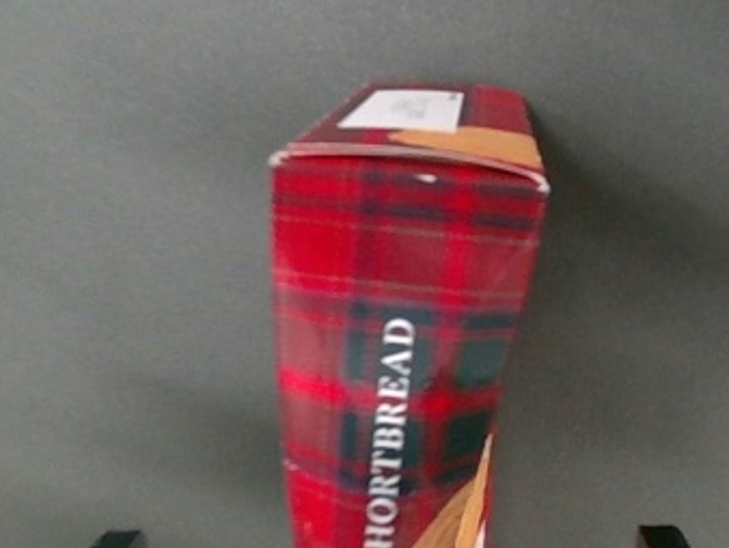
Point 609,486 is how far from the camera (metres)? 0.24 metres
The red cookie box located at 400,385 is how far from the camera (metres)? 0.12 metres
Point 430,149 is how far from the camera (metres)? 0.12 metres
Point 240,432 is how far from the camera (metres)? 0.25 metres
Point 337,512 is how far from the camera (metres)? 0.13 metres
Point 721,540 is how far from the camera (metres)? 0.24 metres
